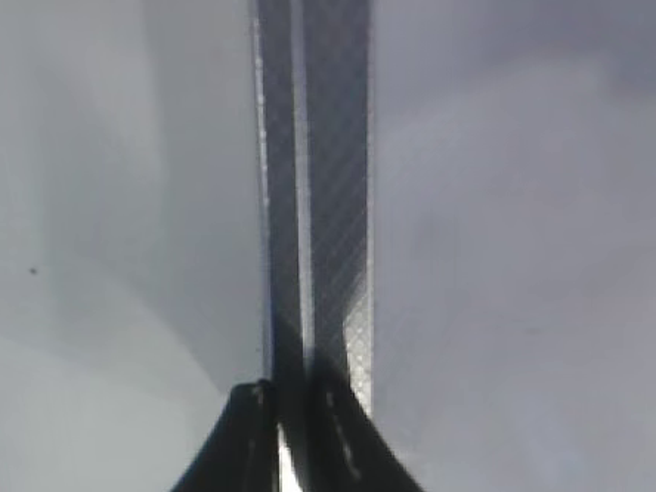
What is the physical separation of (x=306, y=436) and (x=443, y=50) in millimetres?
60

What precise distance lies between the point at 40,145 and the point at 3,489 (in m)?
0.059

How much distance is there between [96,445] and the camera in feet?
0.382

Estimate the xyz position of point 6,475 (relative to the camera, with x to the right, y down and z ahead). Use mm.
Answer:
(-53, 38, 116)

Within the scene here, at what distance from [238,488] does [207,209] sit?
0.121 feet

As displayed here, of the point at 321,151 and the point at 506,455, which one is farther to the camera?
the point at 506,455

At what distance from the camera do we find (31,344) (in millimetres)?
110

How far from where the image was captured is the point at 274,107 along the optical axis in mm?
93

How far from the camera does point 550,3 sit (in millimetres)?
92

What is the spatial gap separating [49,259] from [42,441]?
3.2 centimetres

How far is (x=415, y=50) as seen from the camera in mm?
92

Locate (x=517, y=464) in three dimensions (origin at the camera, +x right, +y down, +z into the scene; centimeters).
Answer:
(3.0, 3.4, 11.7)

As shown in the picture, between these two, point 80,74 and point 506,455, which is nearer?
point 80,74

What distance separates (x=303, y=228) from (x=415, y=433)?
1.51 inches

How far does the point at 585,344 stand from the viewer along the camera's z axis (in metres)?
0.110

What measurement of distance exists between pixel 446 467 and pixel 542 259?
0.037 m

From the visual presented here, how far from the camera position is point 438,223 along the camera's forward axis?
10.1 cm

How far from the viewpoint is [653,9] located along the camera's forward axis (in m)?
0.094

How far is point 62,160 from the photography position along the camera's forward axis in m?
0.100

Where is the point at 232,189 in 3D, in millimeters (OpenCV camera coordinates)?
(-13, -8, 97)
